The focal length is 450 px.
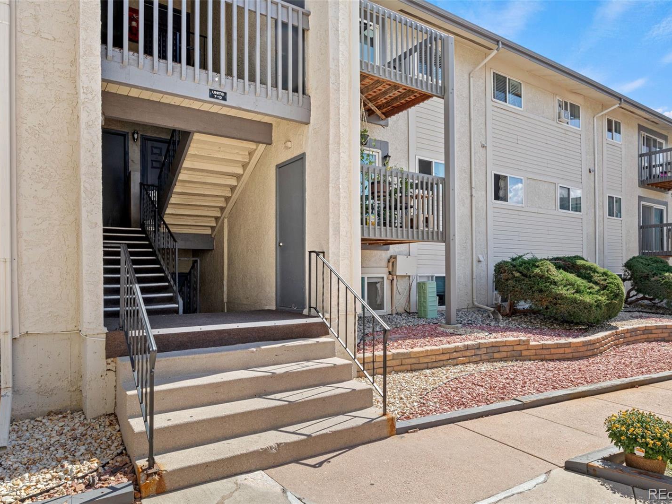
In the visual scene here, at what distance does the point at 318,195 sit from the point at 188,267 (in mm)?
4937

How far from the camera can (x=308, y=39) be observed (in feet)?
20.3

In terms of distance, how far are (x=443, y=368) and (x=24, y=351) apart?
484cm

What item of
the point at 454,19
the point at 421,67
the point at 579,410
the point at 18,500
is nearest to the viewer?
the point at 18,500

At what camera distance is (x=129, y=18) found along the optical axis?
878 cm

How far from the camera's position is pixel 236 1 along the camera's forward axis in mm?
5649

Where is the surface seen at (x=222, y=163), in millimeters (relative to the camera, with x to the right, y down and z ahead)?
(-1861, -1454, 7488)

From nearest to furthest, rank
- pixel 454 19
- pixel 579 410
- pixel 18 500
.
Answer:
pixel 18 500
pixel 579 410
pixel 454 19

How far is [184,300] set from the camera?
8901mm

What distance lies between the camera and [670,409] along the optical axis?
505 cm

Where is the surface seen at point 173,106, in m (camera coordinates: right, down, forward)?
(-2.03, -1.82, 5.71)

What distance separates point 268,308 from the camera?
6.86m

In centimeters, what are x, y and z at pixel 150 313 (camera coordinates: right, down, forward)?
(-256, 85, 627)

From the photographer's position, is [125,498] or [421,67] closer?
[125,498]

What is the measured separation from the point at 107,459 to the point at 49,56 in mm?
3724

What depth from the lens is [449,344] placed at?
644 cm

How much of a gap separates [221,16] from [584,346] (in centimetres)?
734

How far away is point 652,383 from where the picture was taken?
619 centimetres

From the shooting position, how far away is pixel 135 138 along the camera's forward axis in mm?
9517

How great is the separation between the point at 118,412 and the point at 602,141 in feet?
50.1

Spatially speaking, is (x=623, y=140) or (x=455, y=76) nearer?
(x=455, y=76)

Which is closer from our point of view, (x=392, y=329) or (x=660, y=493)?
(x=660, y=493)

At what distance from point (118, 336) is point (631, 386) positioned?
6.35 m
